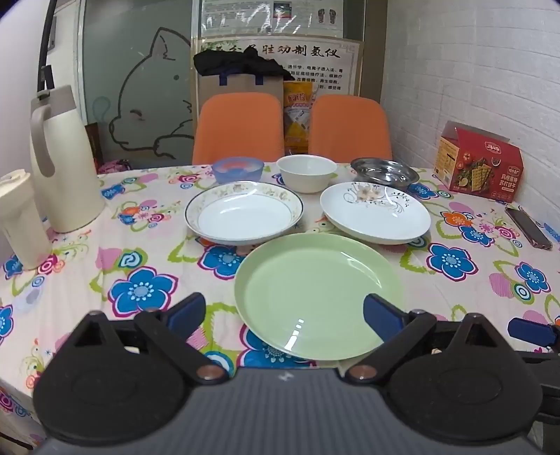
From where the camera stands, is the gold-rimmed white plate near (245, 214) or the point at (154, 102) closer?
The gold-rimmed white plate near (245, 214)
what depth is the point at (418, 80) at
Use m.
Approx. 0.946 metres
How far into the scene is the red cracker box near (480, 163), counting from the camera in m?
Approx. 0.494 metres
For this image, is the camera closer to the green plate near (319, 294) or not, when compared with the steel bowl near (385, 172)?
Yes
